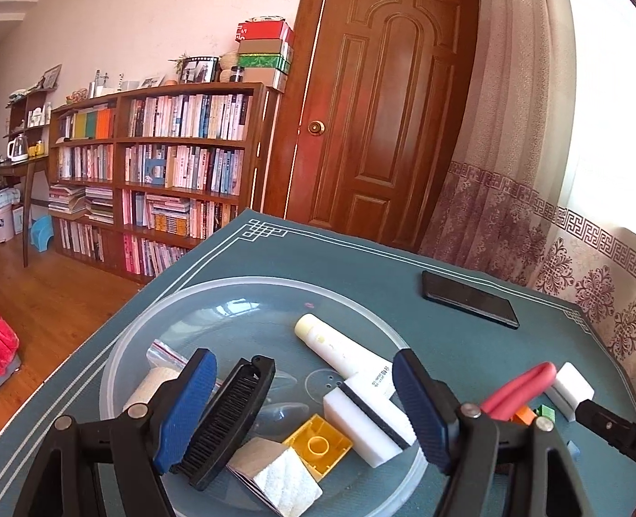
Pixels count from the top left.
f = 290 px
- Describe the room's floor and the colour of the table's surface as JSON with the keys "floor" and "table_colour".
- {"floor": "brown wood", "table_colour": "dark teal"}
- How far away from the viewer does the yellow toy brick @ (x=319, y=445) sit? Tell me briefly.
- Somewhere near 5.5 inches.
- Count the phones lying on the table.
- One phone.
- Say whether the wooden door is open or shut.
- The wooden door is shut.
